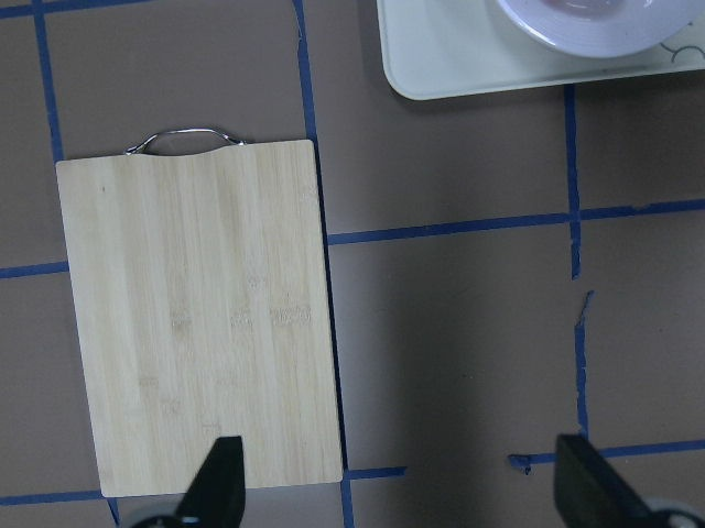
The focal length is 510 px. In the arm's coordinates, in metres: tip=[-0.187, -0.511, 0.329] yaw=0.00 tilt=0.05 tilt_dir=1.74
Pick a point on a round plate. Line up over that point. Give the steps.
Round plate: pixel (586, 28)
Where the gripper would land: (374, 303)
Gap right in the picture ~ 0.197 m
Gap up in the picture ~ 0.248 m
Picture right, in the arm's axes = (cos(yaw), sin(yaw)) = (cos(0.00), sin(0.00)) = (1.000, 0.000)
Picture up, in the arm's axes = (-sin(yaw), cos(yaw)) = (0.000, 1.000)
Move = gap right * picture right + gap up * picture up = 0.197 * (1.000, 0.000) + 0.248 * (0.000, 1.000) = (0.197, 0.248) m
Goal = tip + move = (-0.187, -0.511) + (0.197, 0.248) = (0.010, -0.263) m
Distance to move = sqrt(0.197**2 + 0.248**2) = 0.317 m
Lined up already (within 0.02 m)? 0.317 >= 0.02, so no
